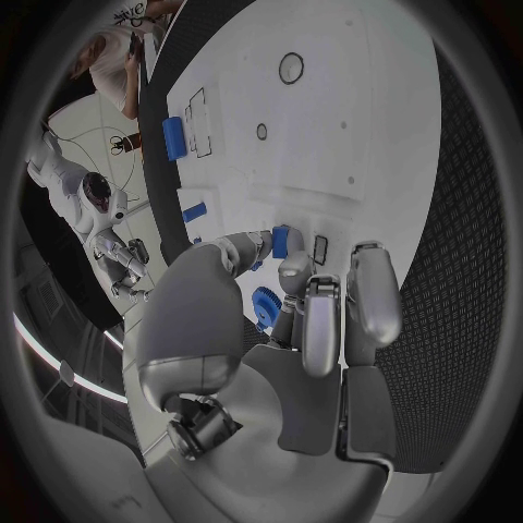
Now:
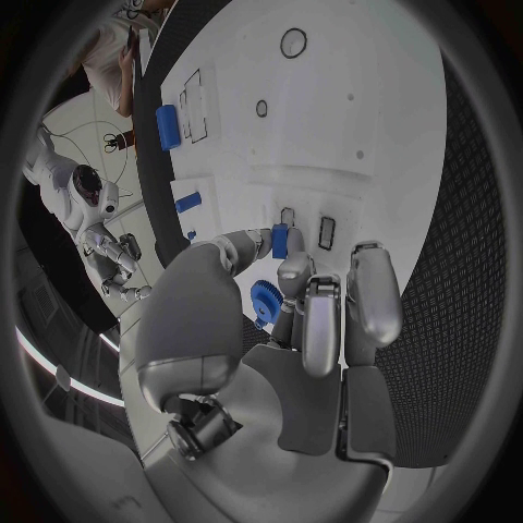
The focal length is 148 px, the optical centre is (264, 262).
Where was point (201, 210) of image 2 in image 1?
[206, 220]
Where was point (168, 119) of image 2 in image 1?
[174, 131]
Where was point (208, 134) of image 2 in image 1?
[212, 152]
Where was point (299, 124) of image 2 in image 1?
[295, 149]
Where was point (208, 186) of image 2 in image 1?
[213, 198]
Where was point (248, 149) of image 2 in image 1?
[250, 169]
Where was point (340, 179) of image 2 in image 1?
[333, 201]
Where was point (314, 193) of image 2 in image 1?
[309, 213]
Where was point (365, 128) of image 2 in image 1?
[356, 155]
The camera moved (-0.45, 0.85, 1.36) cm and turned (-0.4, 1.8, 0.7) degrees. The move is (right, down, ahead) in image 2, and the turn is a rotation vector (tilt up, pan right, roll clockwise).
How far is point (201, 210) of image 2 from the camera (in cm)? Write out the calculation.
Match in image 1: (206, 220)
Lens distortion: too large to triangulate
Depth by eye ~ 21.4 cm
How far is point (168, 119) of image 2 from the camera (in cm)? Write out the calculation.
Match in image 1: (174, 131)
Lens distortion: too large to triangulate
Depth by eye ~ 16.2 cm
